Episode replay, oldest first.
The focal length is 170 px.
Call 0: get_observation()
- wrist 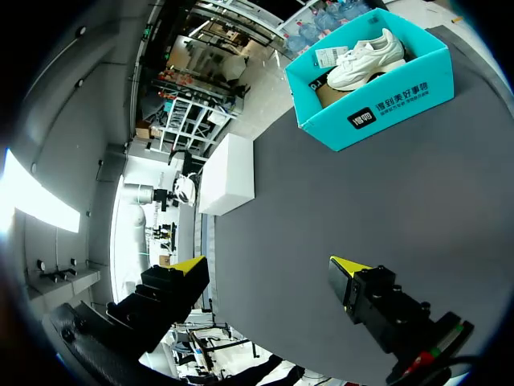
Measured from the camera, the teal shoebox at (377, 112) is 1 foot away.
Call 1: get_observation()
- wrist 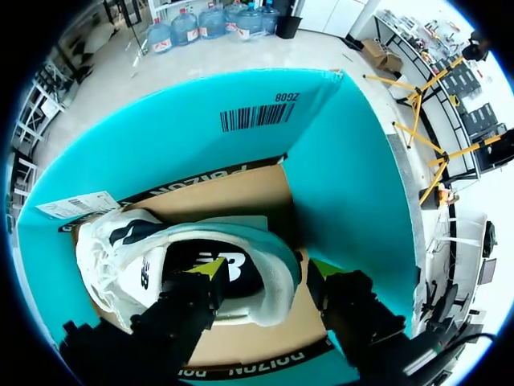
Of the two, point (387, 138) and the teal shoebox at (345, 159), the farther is the teal shoebox at (345, 159).
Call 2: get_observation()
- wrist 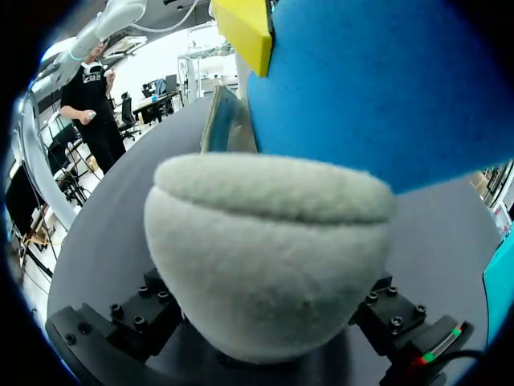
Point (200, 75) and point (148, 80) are 10 feet apart.
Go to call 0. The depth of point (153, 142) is 13 feet.
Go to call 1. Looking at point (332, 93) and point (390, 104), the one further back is point (390, 104).
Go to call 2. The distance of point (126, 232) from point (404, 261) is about 1 foot.
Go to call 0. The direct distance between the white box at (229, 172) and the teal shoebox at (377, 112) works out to 2 feet.
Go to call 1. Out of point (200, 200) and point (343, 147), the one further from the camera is point (200, 200).
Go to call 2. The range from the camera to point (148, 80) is 9 feet.
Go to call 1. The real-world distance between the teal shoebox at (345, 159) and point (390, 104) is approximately 7 feet.
